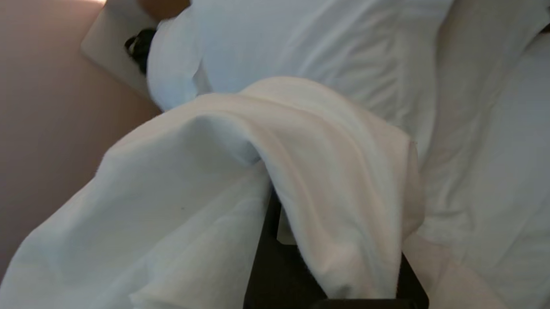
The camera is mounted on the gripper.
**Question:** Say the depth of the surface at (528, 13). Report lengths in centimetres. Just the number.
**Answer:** 38.3

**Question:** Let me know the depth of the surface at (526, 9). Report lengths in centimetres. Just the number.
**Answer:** 38.0

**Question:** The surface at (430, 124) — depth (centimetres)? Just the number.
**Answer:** 37.9

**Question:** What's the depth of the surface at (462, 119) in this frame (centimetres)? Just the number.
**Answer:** 39.7

